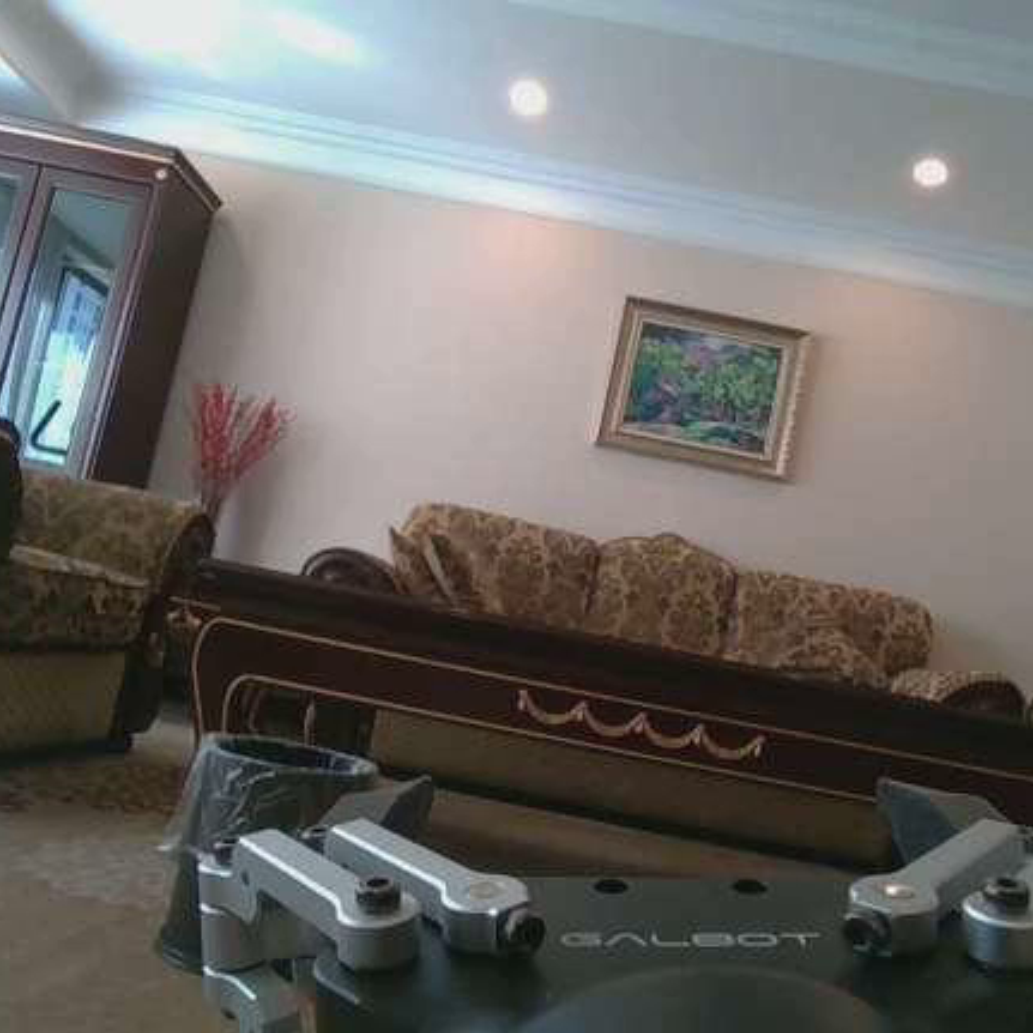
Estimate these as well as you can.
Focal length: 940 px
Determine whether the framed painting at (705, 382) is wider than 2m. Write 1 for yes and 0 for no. 0
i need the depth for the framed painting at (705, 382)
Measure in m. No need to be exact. 3.9m
